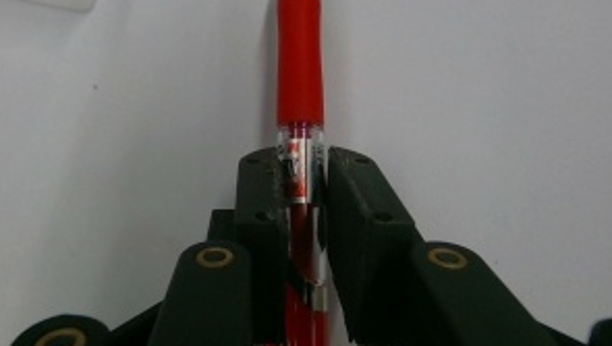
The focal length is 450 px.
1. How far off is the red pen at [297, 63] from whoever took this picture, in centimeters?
9.4
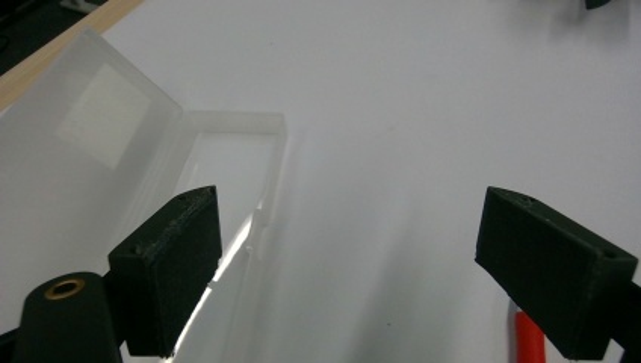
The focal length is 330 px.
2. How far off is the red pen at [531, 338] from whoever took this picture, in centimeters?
14.8
